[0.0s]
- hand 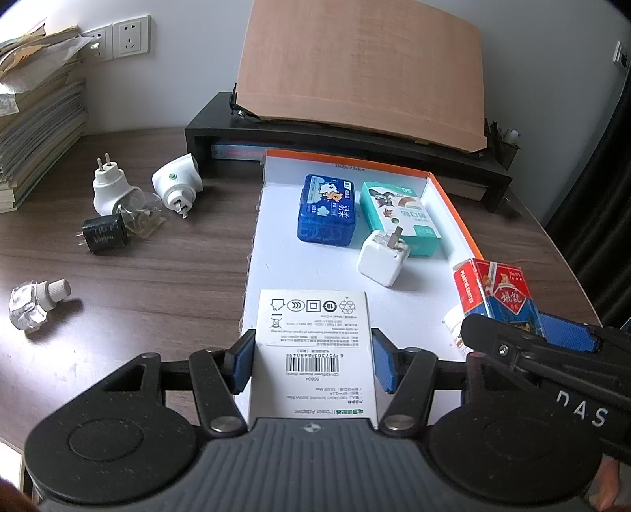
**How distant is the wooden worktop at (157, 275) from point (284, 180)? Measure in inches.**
It's about 8.0 inches.

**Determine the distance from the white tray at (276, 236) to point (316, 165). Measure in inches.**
Around 4.7 inches, point to point.

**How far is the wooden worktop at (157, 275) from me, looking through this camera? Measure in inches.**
About 10.0 inches.

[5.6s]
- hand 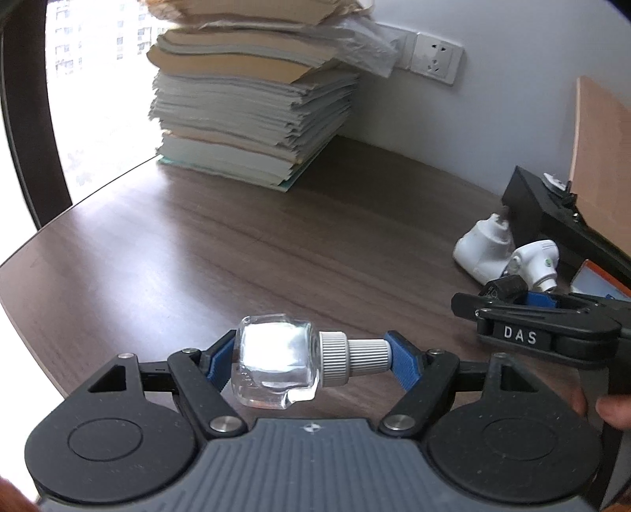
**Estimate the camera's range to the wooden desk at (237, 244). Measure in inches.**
10.7 inches or so.

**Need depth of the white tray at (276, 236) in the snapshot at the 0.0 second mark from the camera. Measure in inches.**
The white tray at (276, 236) in the snapshot at the 0.0 second mark sits about 12.2 inches away.

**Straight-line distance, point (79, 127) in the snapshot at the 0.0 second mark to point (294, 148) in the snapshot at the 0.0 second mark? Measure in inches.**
20.1 inches

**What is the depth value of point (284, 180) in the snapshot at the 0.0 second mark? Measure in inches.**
It's about 14.7 inches away.

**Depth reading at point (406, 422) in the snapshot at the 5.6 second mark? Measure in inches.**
Looks like 2.4 inches.

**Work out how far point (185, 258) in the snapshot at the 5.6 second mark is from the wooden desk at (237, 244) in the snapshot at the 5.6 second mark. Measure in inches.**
Around 2.0 inches.

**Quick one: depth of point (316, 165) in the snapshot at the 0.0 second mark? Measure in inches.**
Somewhere near 14.2 inches.

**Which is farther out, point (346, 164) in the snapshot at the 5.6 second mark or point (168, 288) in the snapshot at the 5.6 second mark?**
It would be point (346, 164) in the snapshot at the 5.6 second mark.

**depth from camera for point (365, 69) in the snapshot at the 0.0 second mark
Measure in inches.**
It's 13.6 inches away.

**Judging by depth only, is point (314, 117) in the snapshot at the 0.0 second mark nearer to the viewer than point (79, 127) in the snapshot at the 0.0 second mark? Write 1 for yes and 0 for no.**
1

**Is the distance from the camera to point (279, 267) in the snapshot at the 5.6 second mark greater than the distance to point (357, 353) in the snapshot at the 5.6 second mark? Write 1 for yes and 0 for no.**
1

